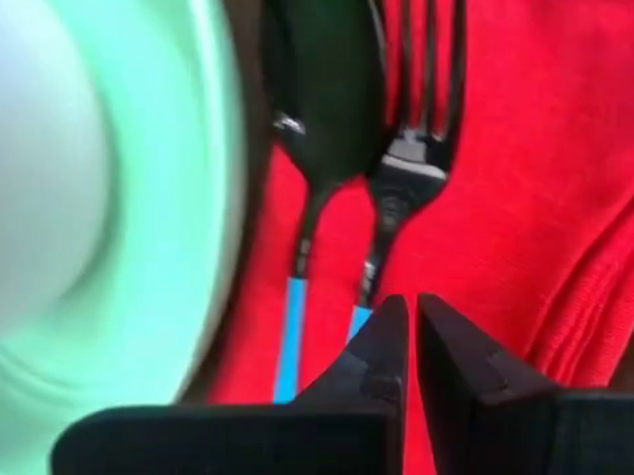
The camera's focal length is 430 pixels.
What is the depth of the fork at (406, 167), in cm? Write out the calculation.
Real size ≈ 1.9 cm
Edges: (377, 162), (449, 175)
Apparent size = sqrt((449 - 377)^2 + (175 - 162)^2) = 73 px
Distance = focal length * real size / apparent size = 430 * 1.9 / 73 = 11.2 cm
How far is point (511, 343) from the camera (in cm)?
10.8
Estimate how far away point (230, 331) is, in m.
0.142
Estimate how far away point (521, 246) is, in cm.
10.6
